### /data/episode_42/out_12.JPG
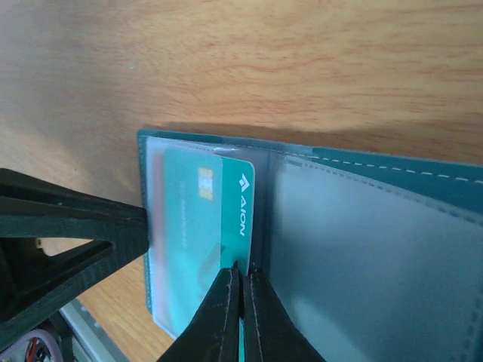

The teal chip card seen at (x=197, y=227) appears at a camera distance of 4 inches.
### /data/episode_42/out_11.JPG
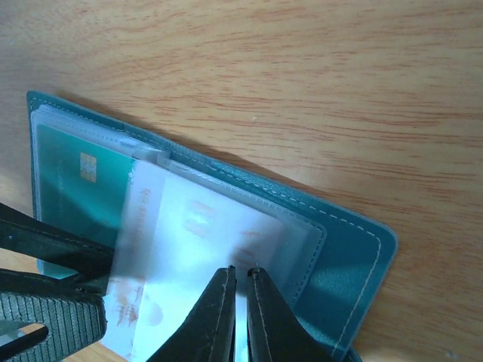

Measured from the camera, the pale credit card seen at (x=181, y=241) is 4 inches away.
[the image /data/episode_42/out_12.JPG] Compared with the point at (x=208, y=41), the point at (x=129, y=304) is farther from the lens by 3 inches.
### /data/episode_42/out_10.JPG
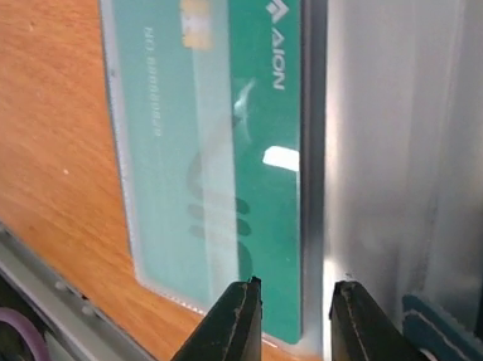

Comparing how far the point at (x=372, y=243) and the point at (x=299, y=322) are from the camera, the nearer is the point at (x=372, y=243).
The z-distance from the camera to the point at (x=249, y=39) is 4 inches.
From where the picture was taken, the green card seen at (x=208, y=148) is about 5 inches away.
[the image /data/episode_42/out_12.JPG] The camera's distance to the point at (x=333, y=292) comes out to 3 inches.
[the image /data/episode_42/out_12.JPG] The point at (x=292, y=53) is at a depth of 4 inches.
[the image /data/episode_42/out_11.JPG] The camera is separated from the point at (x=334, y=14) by 3 inches.
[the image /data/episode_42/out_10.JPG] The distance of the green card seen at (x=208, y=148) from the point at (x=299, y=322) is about 2 inches.
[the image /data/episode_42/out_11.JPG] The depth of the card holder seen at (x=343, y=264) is 3 inches.
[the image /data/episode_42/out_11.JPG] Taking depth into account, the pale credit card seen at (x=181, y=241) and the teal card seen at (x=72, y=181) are 2 inches apart.
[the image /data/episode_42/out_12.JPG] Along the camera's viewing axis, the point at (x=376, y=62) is 3 inches out.
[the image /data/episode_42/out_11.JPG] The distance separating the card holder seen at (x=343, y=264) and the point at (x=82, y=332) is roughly 3 inches.
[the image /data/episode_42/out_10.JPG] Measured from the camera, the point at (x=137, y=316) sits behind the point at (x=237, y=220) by 4 inches.
